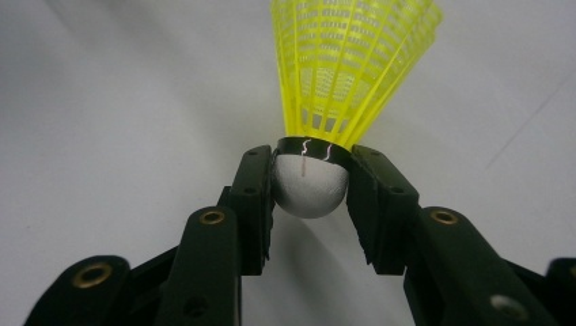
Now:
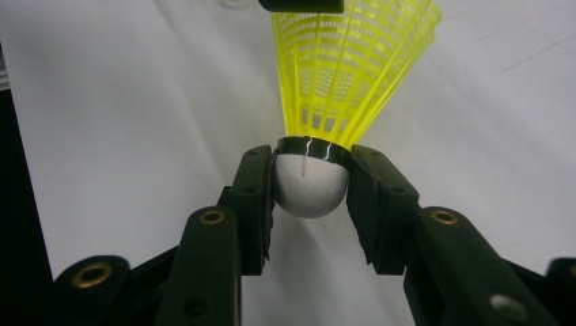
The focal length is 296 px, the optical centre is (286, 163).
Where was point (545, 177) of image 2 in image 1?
[409, 98]
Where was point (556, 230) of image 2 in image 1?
[415, 139]
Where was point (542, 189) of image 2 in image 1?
[406, 108]
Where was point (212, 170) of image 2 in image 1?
[95, 136]
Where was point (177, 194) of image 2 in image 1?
[61, 161]
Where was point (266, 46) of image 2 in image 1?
[153, 27]
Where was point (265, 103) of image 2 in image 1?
[149, 75]
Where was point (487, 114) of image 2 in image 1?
hidden
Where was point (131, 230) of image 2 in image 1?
[14, 196]
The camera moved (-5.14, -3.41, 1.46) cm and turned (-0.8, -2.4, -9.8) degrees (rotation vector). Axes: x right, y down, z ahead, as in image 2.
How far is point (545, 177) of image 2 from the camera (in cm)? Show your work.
Match in image 1: (409, 98)
Lens distortion: small
Without the rotation = (409, 98) rotated by (0.8, 2.4, 9.8) degrees = (434, 116)
Shift in x = 434 - 545 = -111 px
Pixels from centre = 434 - 286 = 148 px
Depth = (focal length * move right - pixels from centre * move ahead) / shift = (296 * (-5.14) - 148 * 1.46) / (-111) = (-1521.44 - 216.08) / (-111) = -1737.52 / (-111) = 15.7 cm
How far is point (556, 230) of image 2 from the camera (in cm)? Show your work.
Match in image 1: (415, 139)
Lens distortion: small
Without the rotation = (415, 139) rotated by (0.8, 2.4, 9.8) degrees = (433, 158)
Shift in x = 433 - 556 = -123 px
Pixels from centre = 433 - 286 = 147 px
Depth = (focal length * move right - pixels from centre * move ahead) / shift = (296 * (-5.14) - 147 * 1.46) / (-123) = (-1521.44 - 214.62) / (-123) = -1736.06 / (-123) = 14.1 cm
